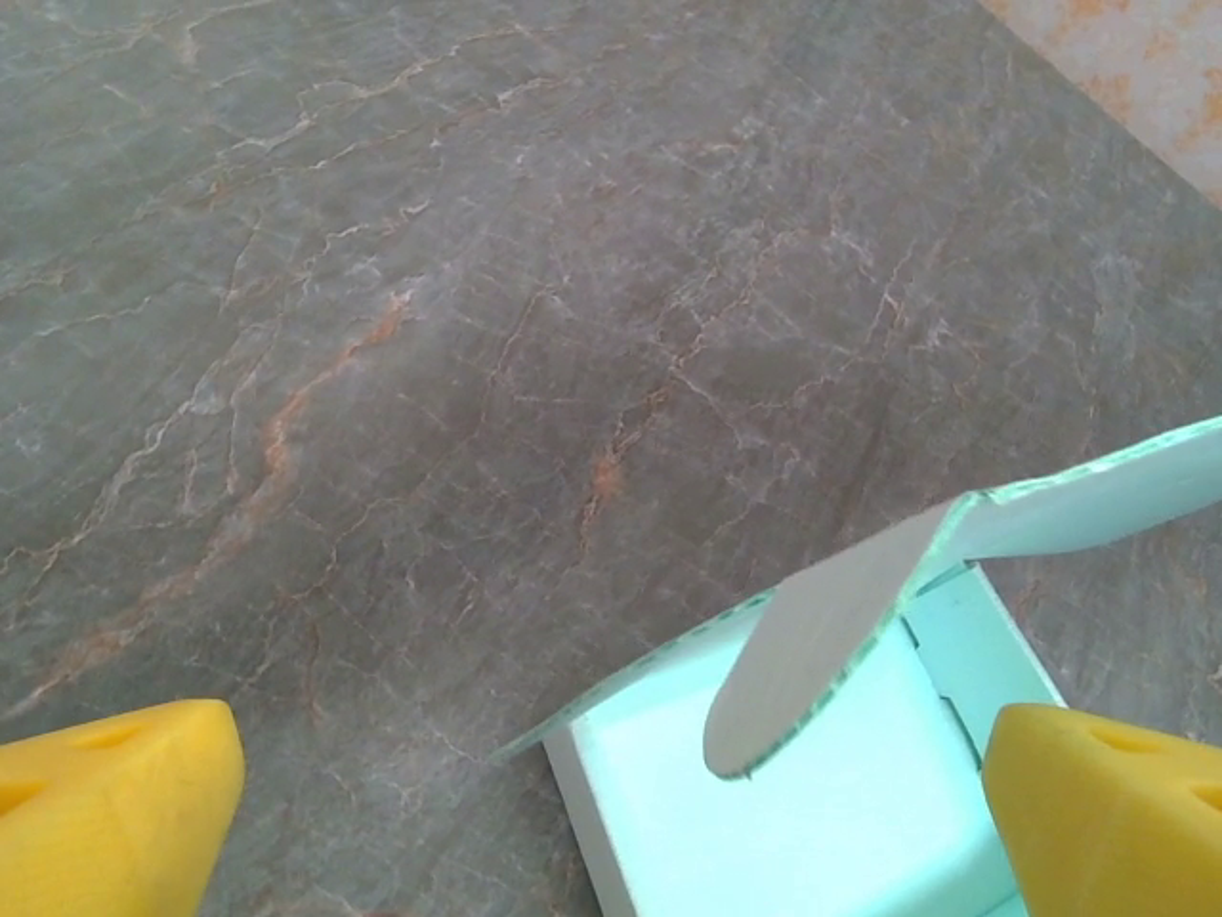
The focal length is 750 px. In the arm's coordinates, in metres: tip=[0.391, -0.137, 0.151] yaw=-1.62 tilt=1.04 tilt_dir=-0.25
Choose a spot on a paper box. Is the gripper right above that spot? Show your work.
Paper box: pixel (825, 744)
Going straight down, the gripper lands at: (454, 840)
Offset right in the picture ≈ 0.120 m
Offset up in the picture ≈ 0.033 m
Picture right, in the arm's axes = (cos(yaw), sin(yaw)) = (cos(-1.62), sin(-1.62)) = (-0.049, -0.999)
Picture up, in the arm's axes = (-sin(yaw), cos(yaw)) = (0.999, -0.049)
Move = offset right · picture right + offset up · picture up = 0.120 · (-0.049, -0.999) + 0.033 · (0.999, -0.049) = (0.027, -0.121) m
Target = tip + move = (0.391, -0.137) + (0.027, -0.121) = (0.418, -0.258) m
Distance to move = √(0.027² + (-0.121)²) = 0.124 m
Lined up (within 0.02 m)? 0.124 ≥ 0.02, so no
